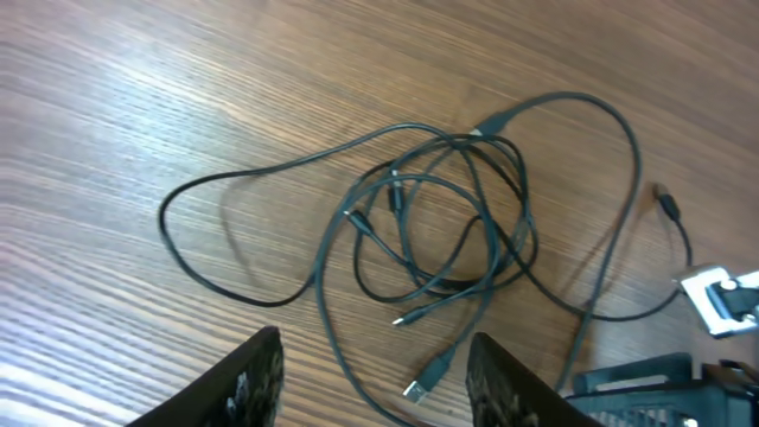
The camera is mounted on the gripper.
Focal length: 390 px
Compared with the fingertips, the small plug connector at [425, 381] sits off to the side by 34 mm right.
The forward offset of the small plug connector at [425, 381] from the gripper's fingertips along the gripper's pointing direction is 129 mm.
